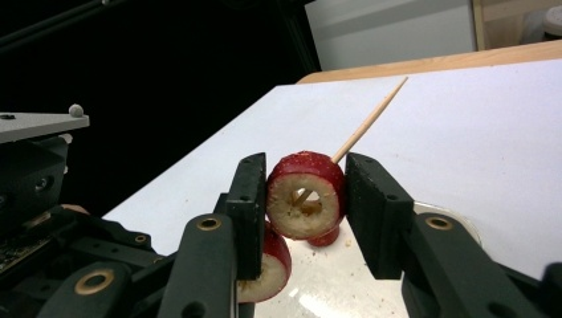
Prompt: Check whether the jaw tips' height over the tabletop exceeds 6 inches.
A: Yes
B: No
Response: B

